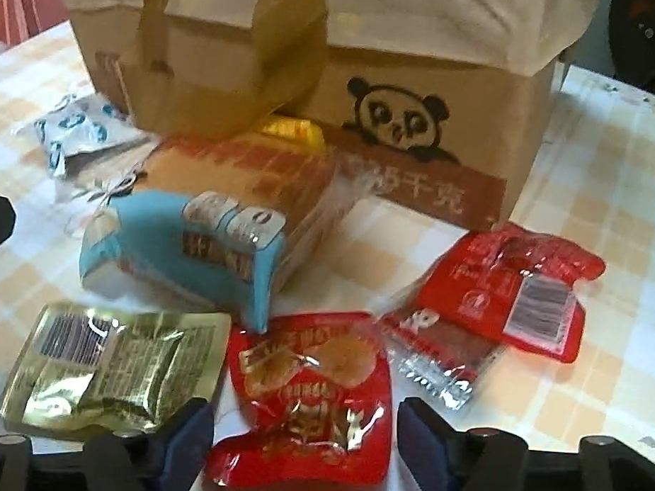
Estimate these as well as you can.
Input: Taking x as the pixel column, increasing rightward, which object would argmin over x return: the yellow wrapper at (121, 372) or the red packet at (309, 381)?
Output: The yellow wrapper.
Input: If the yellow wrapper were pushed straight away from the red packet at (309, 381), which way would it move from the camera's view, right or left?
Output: Left.
